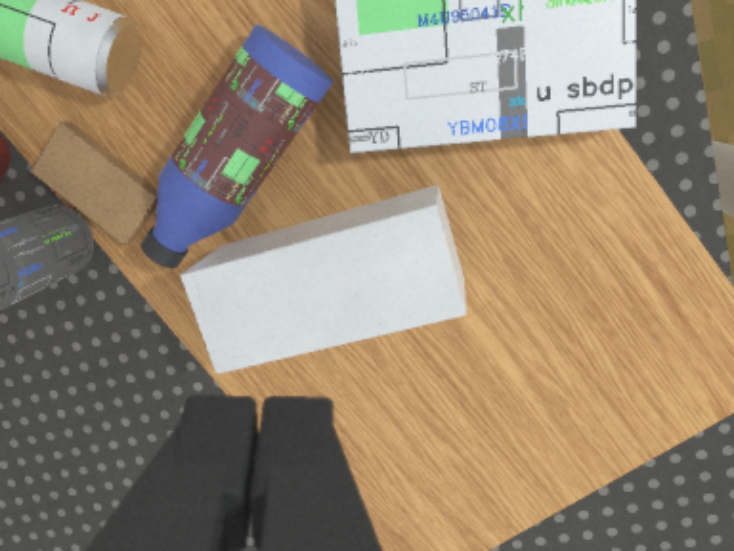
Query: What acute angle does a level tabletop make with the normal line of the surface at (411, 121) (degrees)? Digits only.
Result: 90
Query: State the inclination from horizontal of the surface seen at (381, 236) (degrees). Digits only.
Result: 0
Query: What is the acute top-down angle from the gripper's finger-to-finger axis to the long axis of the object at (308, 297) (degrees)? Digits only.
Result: 18
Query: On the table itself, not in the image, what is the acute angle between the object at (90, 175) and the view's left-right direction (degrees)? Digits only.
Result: 38
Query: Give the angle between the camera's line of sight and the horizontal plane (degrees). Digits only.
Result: 73
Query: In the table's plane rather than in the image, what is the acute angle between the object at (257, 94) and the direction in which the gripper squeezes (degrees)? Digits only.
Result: 55
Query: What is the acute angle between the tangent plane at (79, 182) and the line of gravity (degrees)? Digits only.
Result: 90
